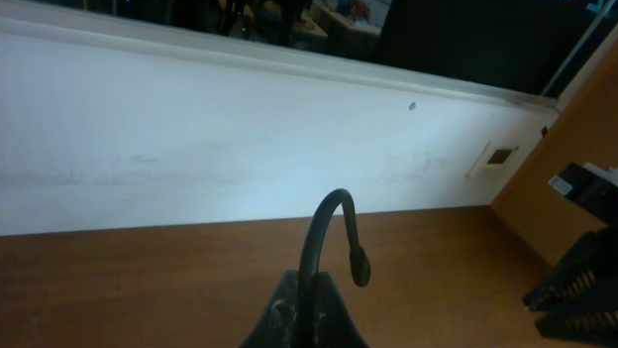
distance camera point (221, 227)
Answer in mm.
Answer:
721mm.
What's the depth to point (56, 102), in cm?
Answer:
46.4cm or so.
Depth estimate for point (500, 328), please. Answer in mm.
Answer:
Estimated at 715mm.
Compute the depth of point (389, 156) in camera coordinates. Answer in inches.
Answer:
The depth is 31.2in.
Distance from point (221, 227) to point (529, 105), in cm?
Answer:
~88.6cm
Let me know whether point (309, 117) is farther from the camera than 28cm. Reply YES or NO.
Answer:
YES
